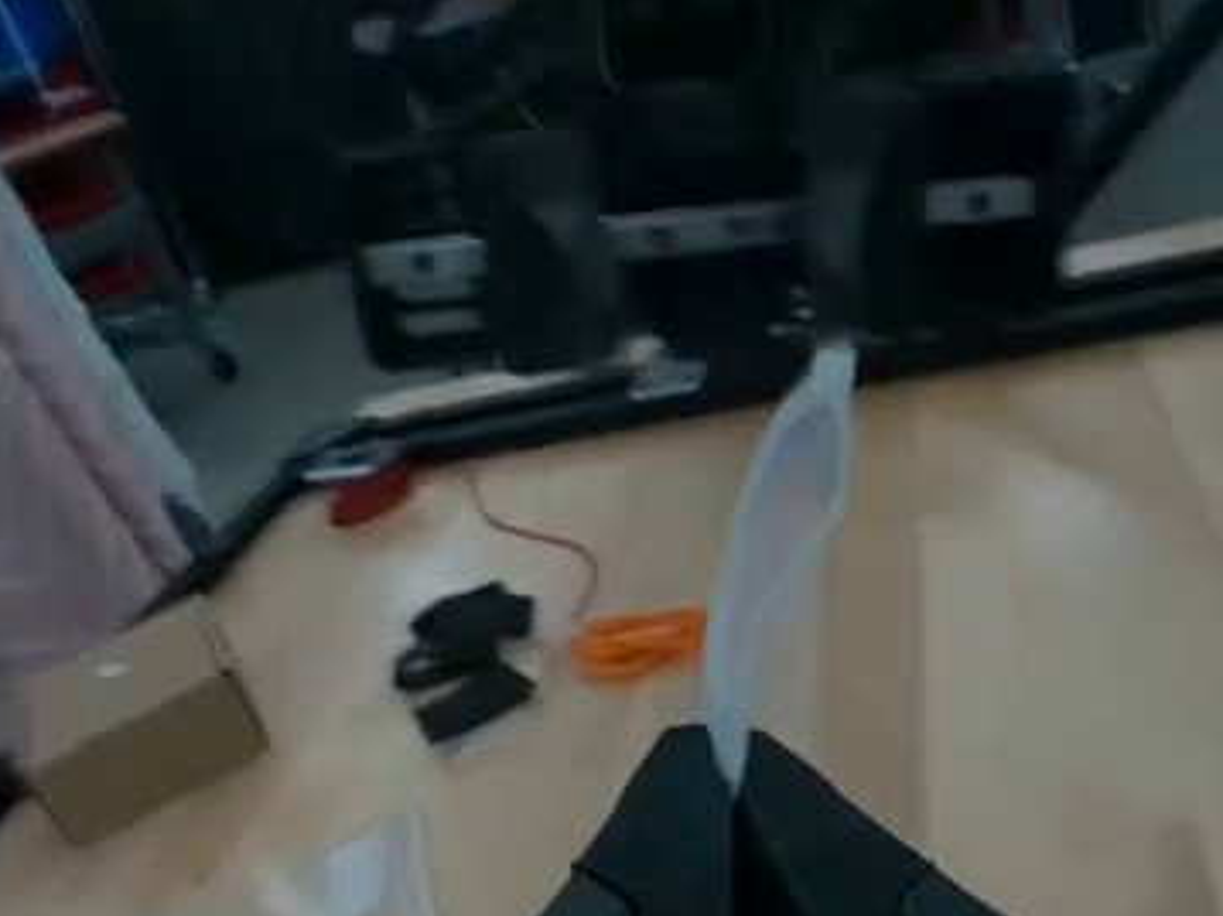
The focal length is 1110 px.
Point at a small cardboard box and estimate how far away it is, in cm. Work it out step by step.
Position in the image: (141, 705)
Endpoints: (31, 777), (237, 670)
Span in pixels = sqrt((237 - 31)^2 + (777 - 670)^2) = 232 px
True span ≈ 10.3 cm
Distance from the camera = focal length * true span / span in pixels = 1110 * 10.3 / 232 = 49.3 cm
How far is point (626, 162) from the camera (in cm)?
28.0
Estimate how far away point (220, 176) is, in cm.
511.9
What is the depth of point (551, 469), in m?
0.760
